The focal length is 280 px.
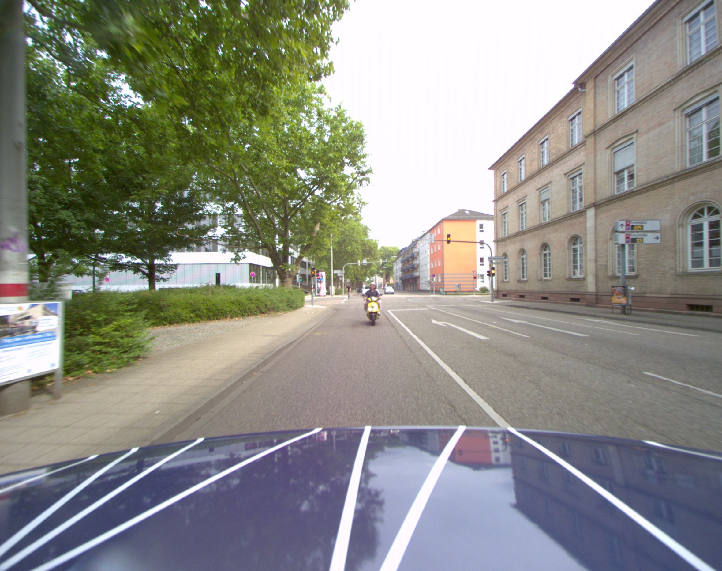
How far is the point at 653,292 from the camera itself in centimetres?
1234

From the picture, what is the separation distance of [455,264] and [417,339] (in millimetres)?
39254

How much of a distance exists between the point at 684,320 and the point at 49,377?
18.1 m

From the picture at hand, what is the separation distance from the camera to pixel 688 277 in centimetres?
1096

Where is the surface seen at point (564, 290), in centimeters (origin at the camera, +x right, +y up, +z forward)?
(1392, -37, 1858)

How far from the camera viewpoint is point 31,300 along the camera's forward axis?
11265 millimetres

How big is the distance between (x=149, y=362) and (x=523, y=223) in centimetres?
2699

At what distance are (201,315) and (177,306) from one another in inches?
41.5

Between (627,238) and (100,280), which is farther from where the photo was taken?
(627,238)

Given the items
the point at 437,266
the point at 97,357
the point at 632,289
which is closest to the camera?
the point at 97,357

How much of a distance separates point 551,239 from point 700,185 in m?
9.22

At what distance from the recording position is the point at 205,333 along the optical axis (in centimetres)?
1005

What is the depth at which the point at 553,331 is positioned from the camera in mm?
8985

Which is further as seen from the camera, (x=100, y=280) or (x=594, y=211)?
(x=594, y=211)

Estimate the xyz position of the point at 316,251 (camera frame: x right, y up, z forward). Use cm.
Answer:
(-337, 262, 2132)

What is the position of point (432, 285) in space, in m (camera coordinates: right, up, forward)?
(13.93, 0.04, 53.02)

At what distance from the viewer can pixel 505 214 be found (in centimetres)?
2709

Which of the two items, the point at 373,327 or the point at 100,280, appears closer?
the point at 100,280

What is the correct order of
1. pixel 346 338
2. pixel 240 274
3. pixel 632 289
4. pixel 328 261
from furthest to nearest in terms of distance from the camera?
pixel 328 261 > pixel 240 274 > pixel 632 289 > pixel 346 338

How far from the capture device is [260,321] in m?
13.6

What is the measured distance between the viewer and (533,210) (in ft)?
72.2

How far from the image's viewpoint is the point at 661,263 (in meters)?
12.0

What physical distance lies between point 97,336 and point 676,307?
62.5ft
